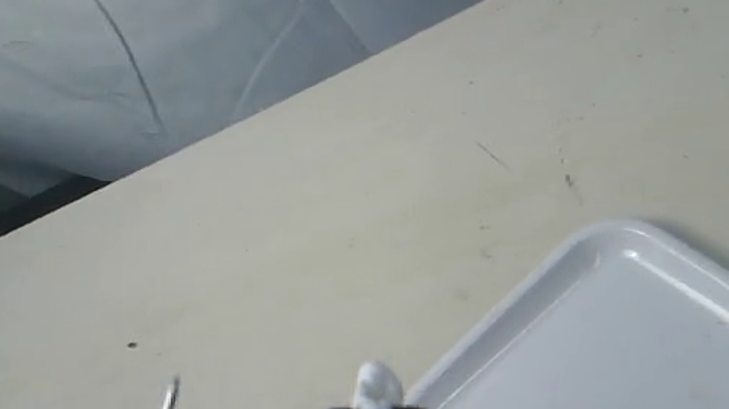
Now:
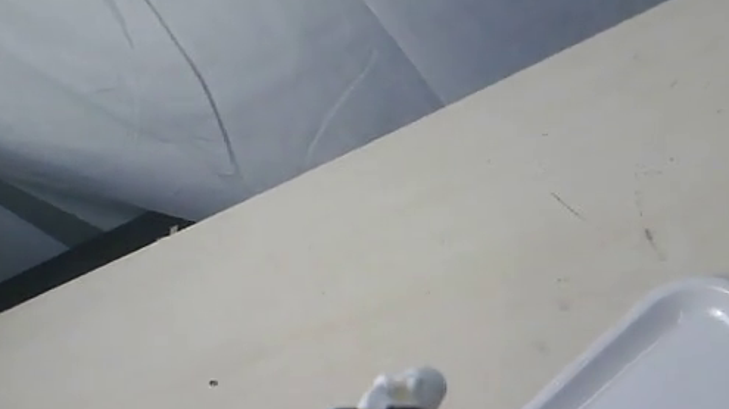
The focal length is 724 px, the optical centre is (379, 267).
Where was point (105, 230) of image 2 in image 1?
[29, 196]
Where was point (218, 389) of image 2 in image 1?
[142, 351]
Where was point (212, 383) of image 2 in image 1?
[133, 345]
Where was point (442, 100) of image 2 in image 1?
[369, 50]
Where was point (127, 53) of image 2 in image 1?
[36, 3]
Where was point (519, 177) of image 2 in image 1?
[444, 126]
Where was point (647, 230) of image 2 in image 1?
[567, 176]
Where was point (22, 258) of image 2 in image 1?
out of view
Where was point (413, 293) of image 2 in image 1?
[339, 246]
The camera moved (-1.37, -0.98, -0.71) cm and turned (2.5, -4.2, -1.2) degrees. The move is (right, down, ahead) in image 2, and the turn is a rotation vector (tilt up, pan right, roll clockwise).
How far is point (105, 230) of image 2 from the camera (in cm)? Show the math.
Same point in image 1: (29, 196)
Lens distortion: small
Without the rotation = (29, 196) rotated by (-2.5, 4.2, 1.2) degrees = (95, 223)
Parallax in x = 95 − 105 = -10 px
Pixels from centre = 95 − 379 = -284 px
Depth = (focal length × move right − pixels from centre × move ahead) / parallax = (724 × (-1.37) − (-284) × (-0.71)) / (-10) = (-991.88 − 201.64) / (-10) = -1193.52 / (-10) = 119.4 cm
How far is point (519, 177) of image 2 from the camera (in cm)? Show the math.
Same point in image 1: (444, 126)
Lens distortion: small
Without the rotation = (444, 126) rotated by (-2.5, 4.2, 1.2) degrees = (500, 159)
Parallax in x = 500 − 519 = -19 px
Pixels from centre = 500 − 379 = 121 px
Depth = (focal length × move right − pixels from centre × move ahead) / parallax = (724 × (-1.37) − 121 × (-0.71)) / (-19) = (-991.88 − (-85.91)) / (-19) = -905.97 / (-19) = 47.7 cm
